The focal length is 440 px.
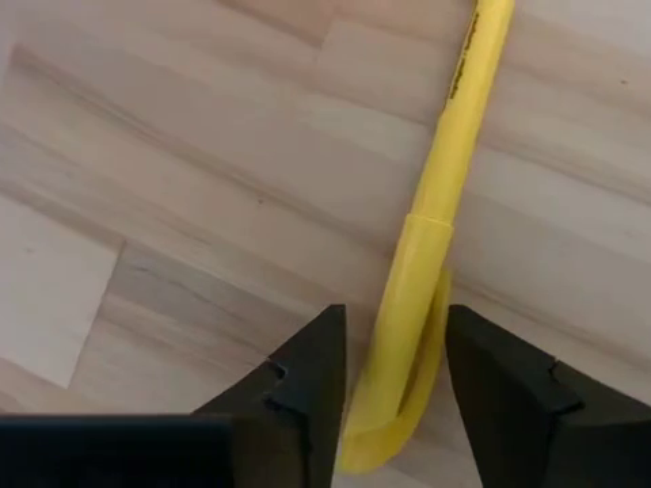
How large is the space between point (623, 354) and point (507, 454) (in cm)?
4.7

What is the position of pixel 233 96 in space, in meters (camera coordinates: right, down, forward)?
(-0.023, -0.037, 0.112)

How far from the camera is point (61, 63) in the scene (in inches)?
4.77

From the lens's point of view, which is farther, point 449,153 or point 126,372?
point 126,372

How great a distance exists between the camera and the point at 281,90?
0.110m

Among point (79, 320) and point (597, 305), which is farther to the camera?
point (79, 320)

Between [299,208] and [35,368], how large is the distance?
0.086 m

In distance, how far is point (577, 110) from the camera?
9.7 cm

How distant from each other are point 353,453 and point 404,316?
35mm

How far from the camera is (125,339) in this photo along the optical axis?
120mm

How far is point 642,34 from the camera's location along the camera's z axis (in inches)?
3.70

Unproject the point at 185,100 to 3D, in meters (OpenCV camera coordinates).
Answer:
(-0.035, -0.036, 0.115)

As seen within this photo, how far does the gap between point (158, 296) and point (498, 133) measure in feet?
0.310

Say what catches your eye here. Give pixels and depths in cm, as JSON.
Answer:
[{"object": "yellow stick", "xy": [425, 271], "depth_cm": 9.5}]

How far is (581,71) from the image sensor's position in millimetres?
97

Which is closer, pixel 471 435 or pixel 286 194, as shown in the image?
pixel 471 435

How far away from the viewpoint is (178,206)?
0.381 feet

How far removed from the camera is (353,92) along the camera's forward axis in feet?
0.350
